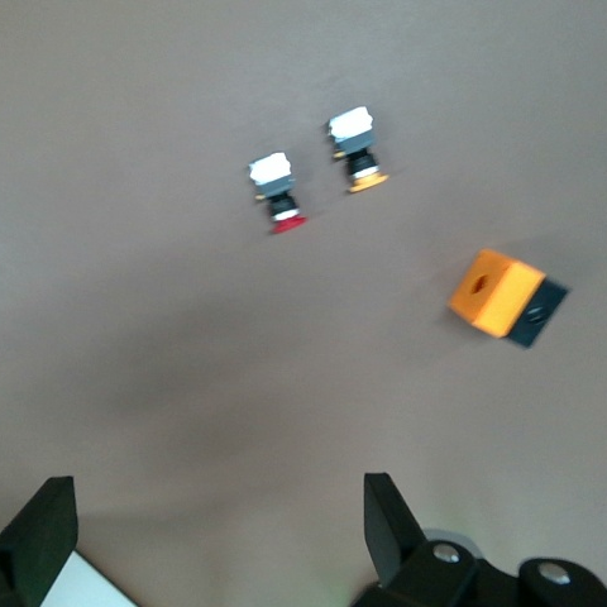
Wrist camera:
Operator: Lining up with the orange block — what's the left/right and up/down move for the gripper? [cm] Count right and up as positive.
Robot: 25, 4
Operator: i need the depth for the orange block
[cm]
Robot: 47
